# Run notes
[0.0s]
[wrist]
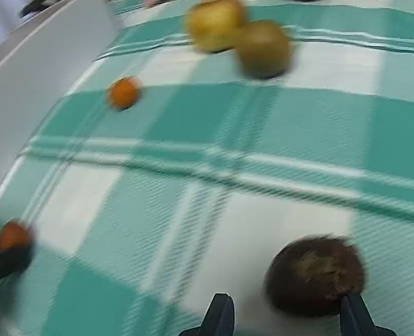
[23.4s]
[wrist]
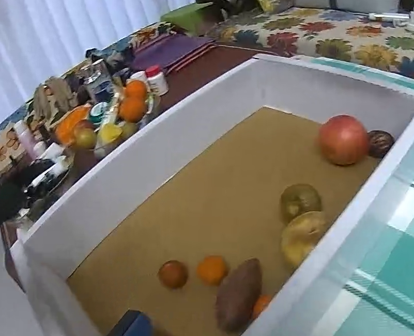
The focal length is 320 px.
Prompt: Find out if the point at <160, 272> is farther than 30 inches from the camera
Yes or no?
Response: No.

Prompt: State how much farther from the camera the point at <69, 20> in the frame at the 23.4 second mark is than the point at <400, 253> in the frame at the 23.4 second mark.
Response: 83.1 inches.

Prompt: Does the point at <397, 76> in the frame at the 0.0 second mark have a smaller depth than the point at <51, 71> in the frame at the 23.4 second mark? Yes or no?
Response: Yes.

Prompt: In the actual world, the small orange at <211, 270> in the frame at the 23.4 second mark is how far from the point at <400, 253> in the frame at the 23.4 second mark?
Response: 8.1 inches.

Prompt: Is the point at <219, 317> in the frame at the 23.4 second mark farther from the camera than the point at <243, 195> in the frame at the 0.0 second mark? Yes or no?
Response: Yes.

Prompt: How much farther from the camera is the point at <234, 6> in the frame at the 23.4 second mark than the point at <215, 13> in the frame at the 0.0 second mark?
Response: 45.6 inches.

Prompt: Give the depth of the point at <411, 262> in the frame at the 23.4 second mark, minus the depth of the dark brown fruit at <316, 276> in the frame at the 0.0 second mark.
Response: 6.6 inches.

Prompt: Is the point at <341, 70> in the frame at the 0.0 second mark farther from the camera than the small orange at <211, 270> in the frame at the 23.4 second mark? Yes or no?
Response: No.

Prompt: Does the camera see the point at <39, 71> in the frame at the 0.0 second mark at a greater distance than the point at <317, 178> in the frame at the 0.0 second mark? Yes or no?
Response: Yes.

